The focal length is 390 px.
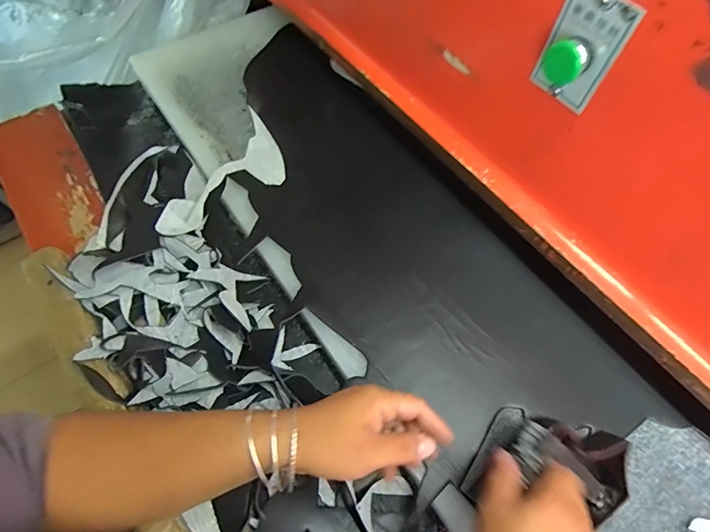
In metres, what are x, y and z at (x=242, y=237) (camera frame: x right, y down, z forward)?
(-0.156, -0.040, 0.550)

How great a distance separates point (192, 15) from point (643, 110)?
2.359 ft

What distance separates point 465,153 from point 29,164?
27.79 inches

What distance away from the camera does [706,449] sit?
1.322ft

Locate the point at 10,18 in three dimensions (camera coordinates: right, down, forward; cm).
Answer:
(-87.6, -63.1, 101.3)

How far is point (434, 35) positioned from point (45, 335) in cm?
159.9

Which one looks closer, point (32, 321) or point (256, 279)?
point (256, 279)

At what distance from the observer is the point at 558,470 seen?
31.6 cm

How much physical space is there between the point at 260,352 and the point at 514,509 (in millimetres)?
307

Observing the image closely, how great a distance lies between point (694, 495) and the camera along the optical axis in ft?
1.255

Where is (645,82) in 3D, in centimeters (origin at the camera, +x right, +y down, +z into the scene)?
(22.6, -14.2, 30.0)

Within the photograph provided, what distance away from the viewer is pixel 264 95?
636mm

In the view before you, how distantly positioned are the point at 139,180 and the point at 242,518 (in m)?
0.463

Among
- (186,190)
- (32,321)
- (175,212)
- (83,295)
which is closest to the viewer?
(83,295)

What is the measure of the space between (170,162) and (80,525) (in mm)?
476

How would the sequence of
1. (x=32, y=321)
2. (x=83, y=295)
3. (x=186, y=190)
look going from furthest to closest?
1. (x=32, y=321)
2. (x=186, y=190)
3. (x=83, y=295)

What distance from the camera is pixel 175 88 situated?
0.643 meters

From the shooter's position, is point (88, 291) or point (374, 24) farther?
point (374, 24)

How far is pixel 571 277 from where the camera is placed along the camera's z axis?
0.434 metres

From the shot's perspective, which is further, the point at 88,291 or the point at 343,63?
the point at 343,63

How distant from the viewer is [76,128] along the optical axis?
0.589 metres

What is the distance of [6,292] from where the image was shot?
1.367m

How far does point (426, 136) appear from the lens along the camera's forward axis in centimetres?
52.0
